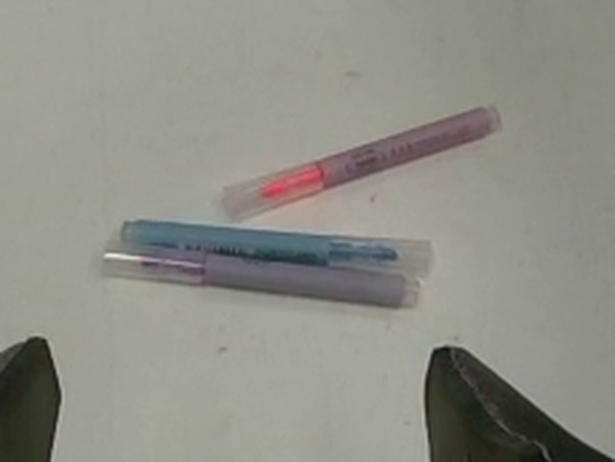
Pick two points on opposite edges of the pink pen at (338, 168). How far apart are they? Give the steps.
True size ≈ 12.0 cm
Endpoints: (225, 206), (496, 116)
Size in pixels = √((496 - 225)² + (206 - 116)²) = 286 px
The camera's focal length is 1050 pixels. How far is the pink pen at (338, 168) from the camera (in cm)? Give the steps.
Depth = focal length × true size / size in pixels = 1050 × 12.0 / 286 = 44.1 cm
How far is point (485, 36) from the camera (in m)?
0.472
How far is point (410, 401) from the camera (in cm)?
37.5
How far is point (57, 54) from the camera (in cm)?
46.6
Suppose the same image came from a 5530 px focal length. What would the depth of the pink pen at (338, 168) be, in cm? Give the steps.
Depth = focal length × true size / size in pixels = 5530 × 12.0 / 286 = 232.0 cm
